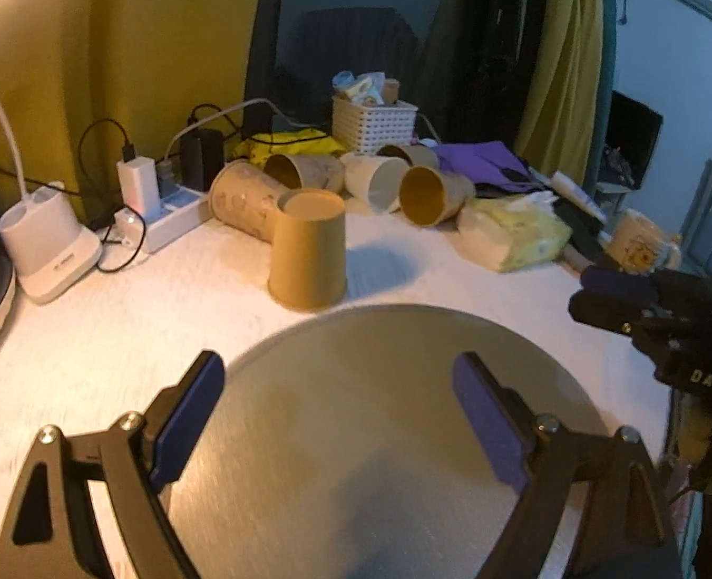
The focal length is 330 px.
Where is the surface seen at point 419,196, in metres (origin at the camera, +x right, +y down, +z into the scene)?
(0.078, -0.112, 0.379)

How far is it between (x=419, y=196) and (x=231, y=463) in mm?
342

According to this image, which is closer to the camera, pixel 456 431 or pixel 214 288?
pixel 456 431

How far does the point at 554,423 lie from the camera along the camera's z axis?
0.072 metres

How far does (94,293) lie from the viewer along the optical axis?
22.5cm

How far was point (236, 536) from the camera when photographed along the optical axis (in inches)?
4.83

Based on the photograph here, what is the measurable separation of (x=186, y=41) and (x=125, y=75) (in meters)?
0.074

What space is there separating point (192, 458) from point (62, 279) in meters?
0.220

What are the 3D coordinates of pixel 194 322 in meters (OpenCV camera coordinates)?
(-0.125, 0.027, 0.228)

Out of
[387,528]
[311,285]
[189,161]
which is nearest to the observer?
[387,528]

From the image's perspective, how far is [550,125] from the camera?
0.834m

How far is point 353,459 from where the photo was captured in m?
0.171

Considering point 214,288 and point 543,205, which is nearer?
point 214,288

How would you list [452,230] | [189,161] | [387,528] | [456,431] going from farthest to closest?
[452,230] > [189,161] > [456,431] > [387,528]

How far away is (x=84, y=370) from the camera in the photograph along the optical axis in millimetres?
169

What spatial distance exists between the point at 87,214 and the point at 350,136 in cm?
36.2

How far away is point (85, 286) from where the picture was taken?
0.746 feet

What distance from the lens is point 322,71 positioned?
444mm

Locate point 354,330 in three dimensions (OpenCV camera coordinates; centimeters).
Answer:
(-0.1, 3.1, 24.6)

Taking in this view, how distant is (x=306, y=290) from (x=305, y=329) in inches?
1.20

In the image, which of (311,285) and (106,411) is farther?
(311,285)

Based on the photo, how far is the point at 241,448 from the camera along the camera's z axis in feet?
0.534

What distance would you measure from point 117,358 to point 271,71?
0.395m
